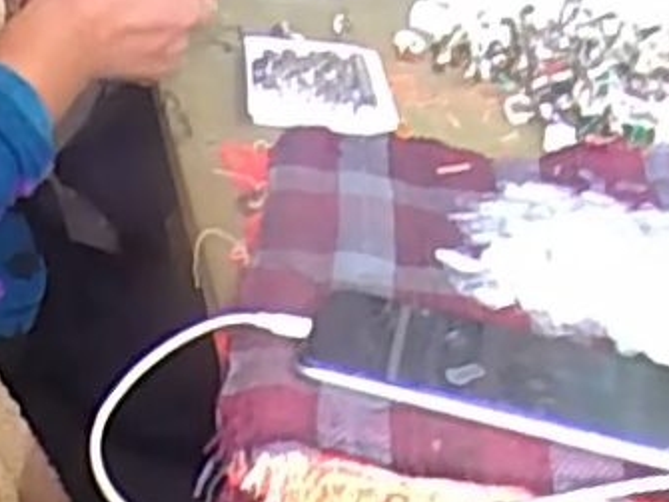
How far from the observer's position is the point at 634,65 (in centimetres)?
83.8

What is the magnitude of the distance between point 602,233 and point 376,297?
0.155 m

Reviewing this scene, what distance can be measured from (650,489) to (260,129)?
0.369 m

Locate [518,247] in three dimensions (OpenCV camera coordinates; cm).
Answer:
(9.2, -0.2, 62.1)

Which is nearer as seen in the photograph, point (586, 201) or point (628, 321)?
point (628, 321)

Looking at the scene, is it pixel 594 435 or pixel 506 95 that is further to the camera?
pixel 506 95

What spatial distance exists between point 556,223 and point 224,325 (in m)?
0.207

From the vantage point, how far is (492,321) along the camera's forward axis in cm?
56.1

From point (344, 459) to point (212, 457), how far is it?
0.056m

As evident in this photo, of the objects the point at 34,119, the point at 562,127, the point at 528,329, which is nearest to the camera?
the point at 528,329

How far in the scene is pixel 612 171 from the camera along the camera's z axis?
0.707 meters

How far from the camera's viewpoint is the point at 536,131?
815 millimetres

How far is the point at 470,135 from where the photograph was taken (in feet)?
2.646

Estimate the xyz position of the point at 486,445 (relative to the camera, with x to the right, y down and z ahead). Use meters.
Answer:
(0.058, 0.075, 0.478)

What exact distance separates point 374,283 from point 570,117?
0.291 m

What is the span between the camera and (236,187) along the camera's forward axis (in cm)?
68.1

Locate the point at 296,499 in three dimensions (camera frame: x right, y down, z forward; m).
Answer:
(-0.014, 0.090, 0.446)

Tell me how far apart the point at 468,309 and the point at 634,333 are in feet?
0.248

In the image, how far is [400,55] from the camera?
902 mm

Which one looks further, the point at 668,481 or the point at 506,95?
the point at 506,95

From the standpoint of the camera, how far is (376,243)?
0.609 metres

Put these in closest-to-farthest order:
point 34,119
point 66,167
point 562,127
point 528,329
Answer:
1. point 528,329
2. point 34,119
3. point 562,127
4. point 66,167

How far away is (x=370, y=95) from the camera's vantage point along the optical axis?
800 millimetres
